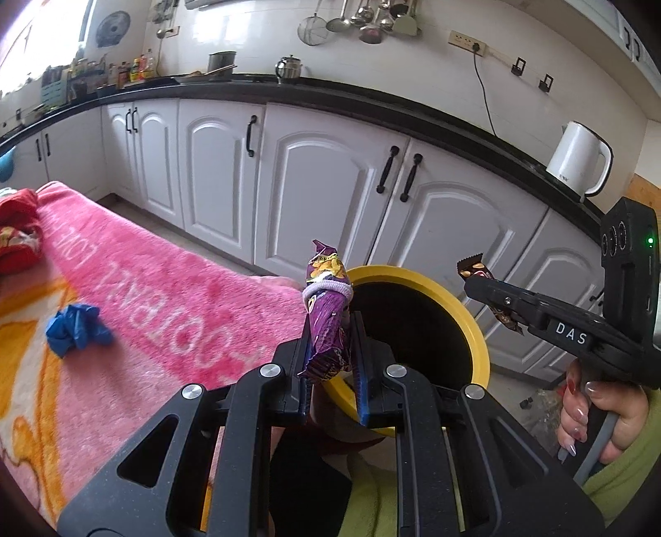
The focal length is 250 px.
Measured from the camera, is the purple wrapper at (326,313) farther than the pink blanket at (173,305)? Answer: No.
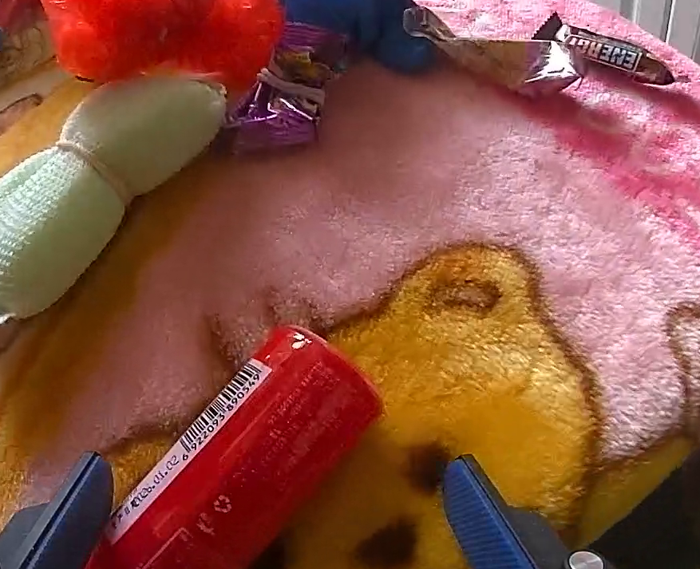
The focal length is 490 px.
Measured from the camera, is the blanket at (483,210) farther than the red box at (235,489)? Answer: Yes.
